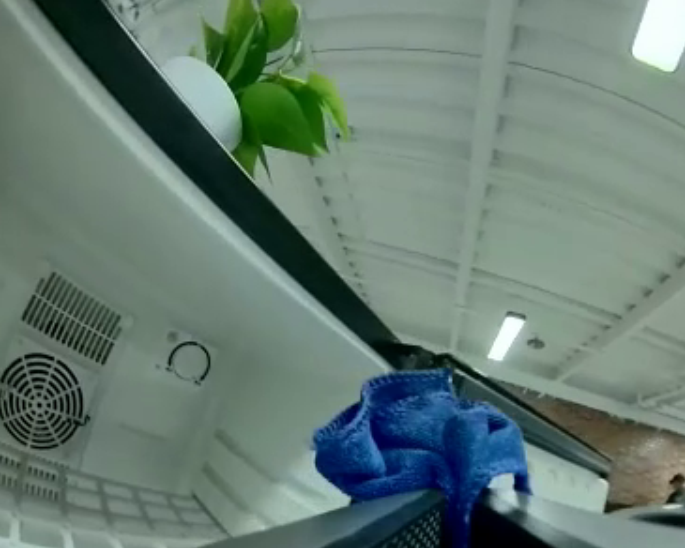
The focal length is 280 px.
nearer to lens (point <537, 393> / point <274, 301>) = Point <274, 301>
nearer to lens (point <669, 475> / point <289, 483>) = Point <289, 483>
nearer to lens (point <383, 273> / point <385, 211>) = Point <385, 211>
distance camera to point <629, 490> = 1.79 m
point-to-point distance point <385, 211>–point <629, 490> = 4.99 m
